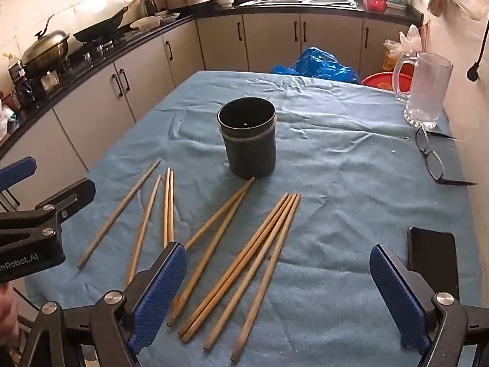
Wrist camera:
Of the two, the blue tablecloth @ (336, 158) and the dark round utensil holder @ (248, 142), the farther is the blue tablecloth.
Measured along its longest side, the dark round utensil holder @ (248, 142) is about 4.9 in.
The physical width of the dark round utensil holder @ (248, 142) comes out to 2.8 in.
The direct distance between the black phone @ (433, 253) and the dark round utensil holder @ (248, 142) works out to 11.3 in.
